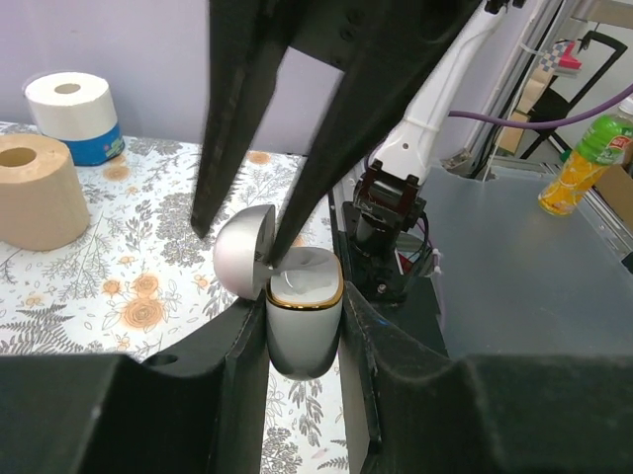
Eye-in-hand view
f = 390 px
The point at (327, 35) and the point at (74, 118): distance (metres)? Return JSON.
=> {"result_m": 0.564}
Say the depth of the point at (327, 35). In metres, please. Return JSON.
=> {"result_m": 0.132}
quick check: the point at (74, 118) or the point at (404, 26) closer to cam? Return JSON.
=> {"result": "point at (404, 26)"}
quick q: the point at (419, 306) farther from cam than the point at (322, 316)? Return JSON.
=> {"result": true}
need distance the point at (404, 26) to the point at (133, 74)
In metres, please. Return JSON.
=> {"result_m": 0.706}
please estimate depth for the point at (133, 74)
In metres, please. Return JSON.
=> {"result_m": 0.665}
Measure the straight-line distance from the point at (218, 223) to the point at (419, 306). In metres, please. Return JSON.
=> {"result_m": 0.309}
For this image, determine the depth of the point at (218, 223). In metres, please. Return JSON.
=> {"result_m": 0.571}
